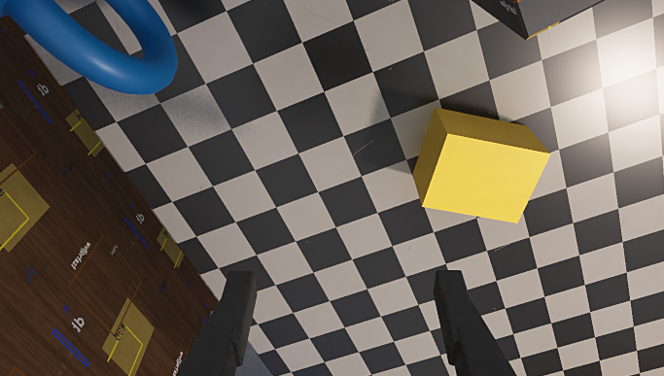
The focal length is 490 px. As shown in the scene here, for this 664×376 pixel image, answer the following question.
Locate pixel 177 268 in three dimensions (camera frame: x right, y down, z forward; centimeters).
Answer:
(-21.3, 11.2, 68.4)

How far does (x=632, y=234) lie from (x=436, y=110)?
0.119 meters

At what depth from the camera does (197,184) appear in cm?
21.7

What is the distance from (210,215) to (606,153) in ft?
0.574

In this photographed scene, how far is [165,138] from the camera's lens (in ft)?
0.675

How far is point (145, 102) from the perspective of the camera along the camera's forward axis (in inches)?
7.80

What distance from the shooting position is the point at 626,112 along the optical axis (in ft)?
0.657

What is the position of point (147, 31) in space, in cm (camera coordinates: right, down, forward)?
(-5.7, -4.8, 15.5)

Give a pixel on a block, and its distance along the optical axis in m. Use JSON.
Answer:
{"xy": [478, 165], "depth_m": 0.183}

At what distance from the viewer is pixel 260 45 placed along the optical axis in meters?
0.187

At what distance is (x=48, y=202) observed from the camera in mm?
505

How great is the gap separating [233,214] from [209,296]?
55.4 cm

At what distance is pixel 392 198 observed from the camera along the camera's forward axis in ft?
0.724

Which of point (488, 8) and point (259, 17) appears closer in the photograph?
point (488, 8)

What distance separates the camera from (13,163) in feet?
1.577

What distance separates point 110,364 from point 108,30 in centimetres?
42.3
